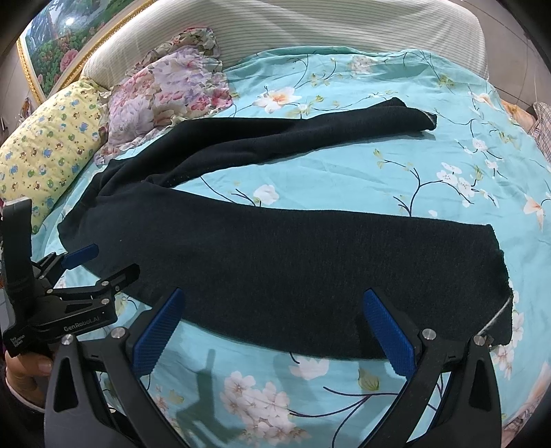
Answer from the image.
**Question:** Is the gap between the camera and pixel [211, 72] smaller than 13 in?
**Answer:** No.

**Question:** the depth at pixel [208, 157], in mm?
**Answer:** Estimated at 290 mm.

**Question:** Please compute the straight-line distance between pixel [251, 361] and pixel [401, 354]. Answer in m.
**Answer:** I'd say 0.110 m.

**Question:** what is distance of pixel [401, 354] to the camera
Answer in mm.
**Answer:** Depth: 63 mm.

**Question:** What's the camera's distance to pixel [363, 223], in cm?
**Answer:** Looks like 16.1 cm.

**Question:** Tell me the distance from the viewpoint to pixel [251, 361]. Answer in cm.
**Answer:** It's roughly 13.5 cm from the lens.

